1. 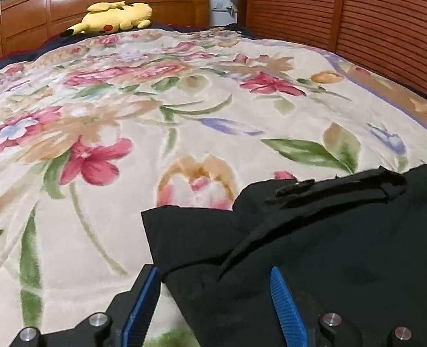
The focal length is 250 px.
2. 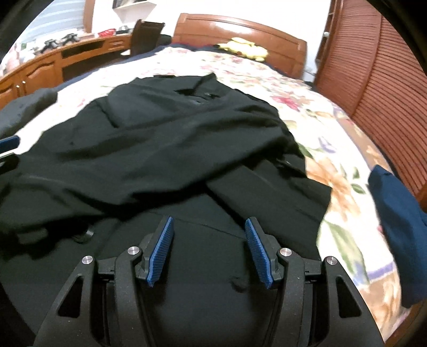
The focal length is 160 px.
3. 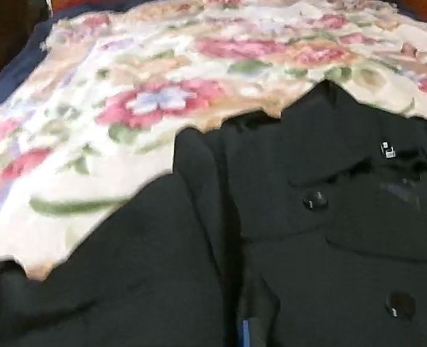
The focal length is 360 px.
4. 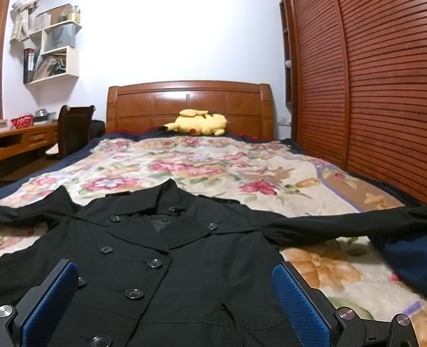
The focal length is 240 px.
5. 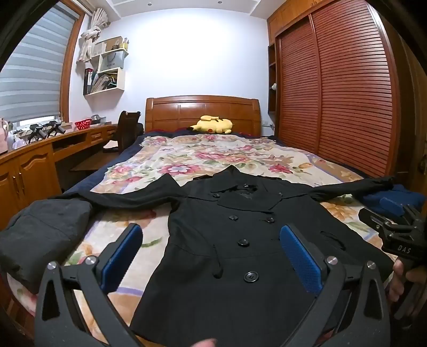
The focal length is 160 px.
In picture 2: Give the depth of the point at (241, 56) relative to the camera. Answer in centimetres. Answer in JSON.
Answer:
{"answer_cm": 121}
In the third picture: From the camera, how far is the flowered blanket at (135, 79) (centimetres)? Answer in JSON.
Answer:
{"answer_cm": 69}
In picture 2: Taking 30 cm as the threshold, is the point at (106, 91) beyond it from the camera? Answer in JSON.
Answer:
{"answer": true}
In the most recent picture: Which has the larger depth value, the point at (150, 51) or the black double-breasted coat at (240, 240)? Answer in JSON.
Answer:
{"answer": "point at (150, 51)"}
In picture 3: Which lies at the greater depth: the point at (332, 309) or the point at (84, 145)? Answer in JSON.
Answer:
{"answer": "point at (84, 145)"}
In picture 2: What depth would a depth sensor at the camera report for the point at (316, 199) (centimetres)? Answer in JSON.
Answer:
{"answer_cm": 15}
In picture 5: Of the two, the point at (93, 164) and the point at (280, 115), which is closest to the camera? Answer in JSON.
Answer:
{"answer": "point at (93, 164)"}
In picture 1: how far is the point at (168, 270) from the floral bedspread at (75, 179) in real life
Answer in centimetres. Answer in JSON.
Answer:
{"answer_cm": 17}
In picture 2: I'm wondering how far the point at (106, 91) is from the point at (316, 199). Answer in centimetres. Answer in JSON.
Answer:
{"answer_cm": 55}
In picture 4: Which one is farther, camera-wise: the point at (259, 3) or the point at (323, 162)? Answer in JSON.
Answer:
{"answer": "point at (259, 3)"}
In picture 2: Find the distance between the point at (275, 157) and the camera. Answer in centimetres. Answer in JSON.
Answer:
{"answer_cm": 21}
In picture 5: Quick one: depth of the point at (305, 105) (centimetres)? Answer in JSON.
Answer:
{"answer_cm": 121}
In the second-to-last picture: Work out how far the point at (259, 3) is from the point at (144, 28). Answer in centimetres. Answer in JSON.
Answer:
{"answer_cm": 114}
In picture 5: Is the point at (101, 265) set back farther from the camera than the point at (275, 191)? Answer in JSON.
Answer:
{"answer": false}
